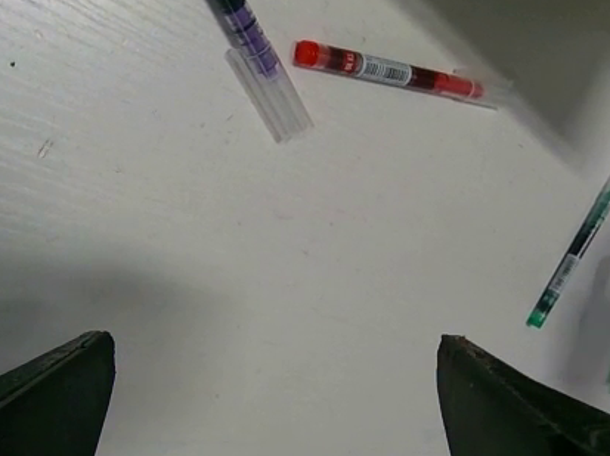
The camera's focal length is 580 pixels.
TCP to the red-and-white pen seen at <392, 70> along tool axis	6 in
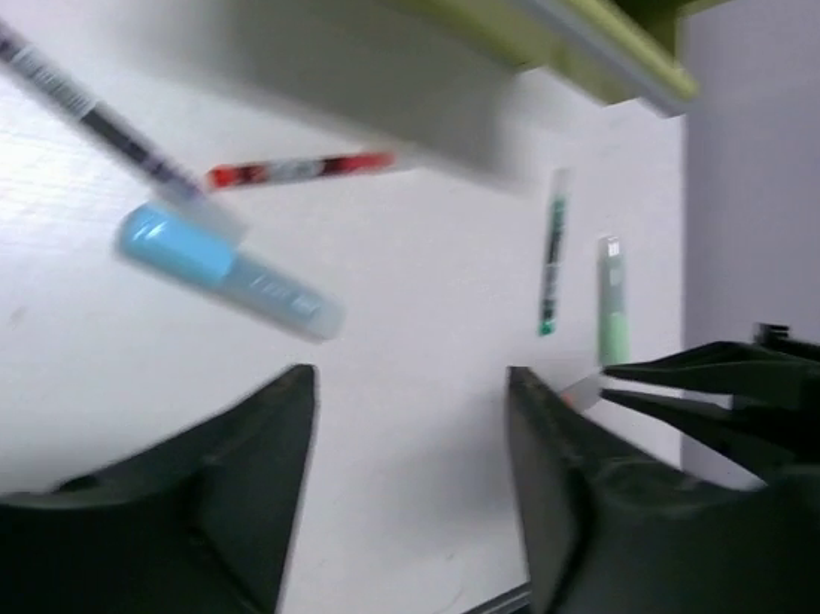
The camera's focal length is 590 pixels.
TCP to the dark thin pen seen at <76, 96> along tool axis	5 in
